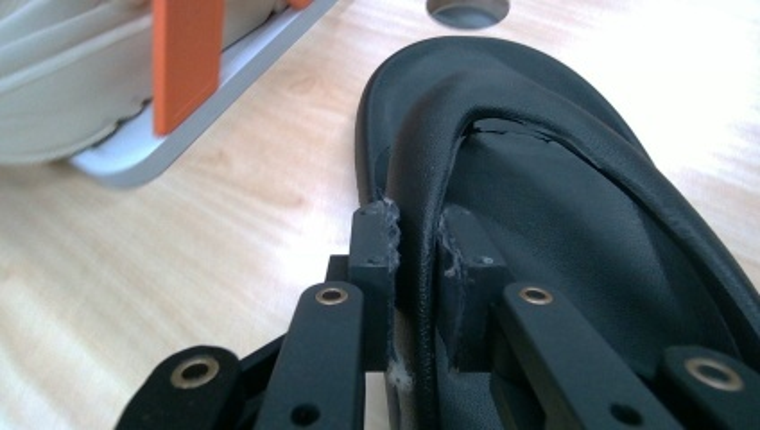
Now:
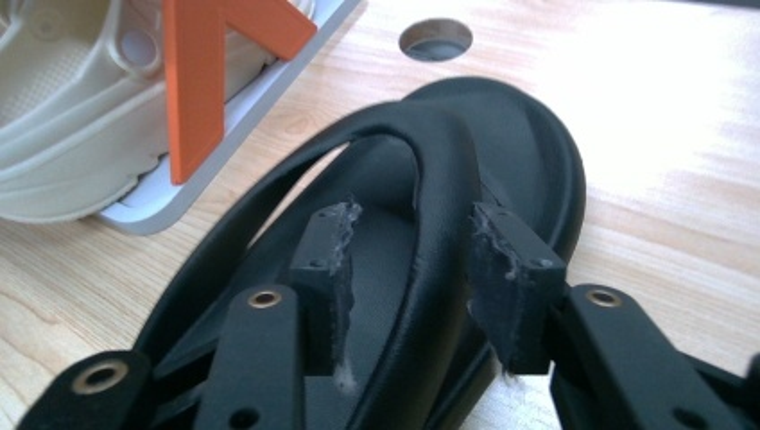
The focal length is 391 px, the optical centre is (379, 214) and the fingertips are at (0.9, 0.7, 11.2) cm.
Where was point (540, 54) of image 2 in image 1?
[583, 34]
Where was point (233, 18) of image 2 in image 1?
out of view
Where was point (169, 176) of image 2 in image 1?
[152, 125]
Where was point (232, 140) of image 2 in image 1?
[227, 93]
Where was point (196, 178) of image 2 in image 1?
[182, 130]
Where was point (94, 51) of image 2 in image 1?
out of view
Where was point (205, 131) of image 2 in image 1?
[196, 78]
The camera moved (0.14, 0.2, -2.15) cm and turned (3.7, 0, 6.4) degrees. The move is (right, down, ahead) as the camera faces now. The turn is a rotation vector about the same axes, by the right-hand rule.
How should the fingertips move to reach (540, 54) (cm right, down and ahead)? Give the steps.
In image 1: (583, 34)
Lens distortion: small
With the camera's turn undone = (583, 34) rotated by (-3.7, 0, -6.4) degrees = (558, 43)
Shift in x = 558 − 540 = 18 px
Pixels from centre = 558 − 379 = 179 px
Depth = (focal length × move right − pixels from centre × move ahead) ÷ shift = (391 × 0.14 − 179 × (-2.15)) ÷ 18 = (54.74 − (-384.85)) ÷ 18 = 439.59 ÷ 18 = 24.4 cm
Right of the camera = (x − centre x) × depth ÷ focal length = (540 − 379) × 24.4 ÷ 391 = 10.0 cm
Down from the camera = (y − centre y) × depth ÷ focal length = (54 − 214) × 24.4 ÷ 391 = -10.0 cm
From the fingertips = (right, down, depth) − fingertips = (10.0, -10.0, 24.4) − (0.9, 0.7, 11.2) = (9.1, -10.7, 13.2) cm
Would closing now pinch that exact spot? no
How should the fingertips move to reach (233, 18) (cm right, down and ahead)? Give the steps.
In image 1: out of view, so can't triangulate
Estimated depth ≈ 19.9 cm
Right of the camera = (x − centre x) × depth ÷ focal length = (233 − 379) × 19.9 ÷ 391 = -7.4 cm
Down from the camera = (y − centre y) × depth ÷ focal length = (18 − 214) × 19.9 ÷ 391 = -10.0 cm
From the fingertips = (right, down, depth) − fingertips = (-7.4, -10.0, 19.9) − (0.9, 0.7, 11.2) = (-8.3, -10.7, 8.7) cm
Would closing now pinch that exact spot? no
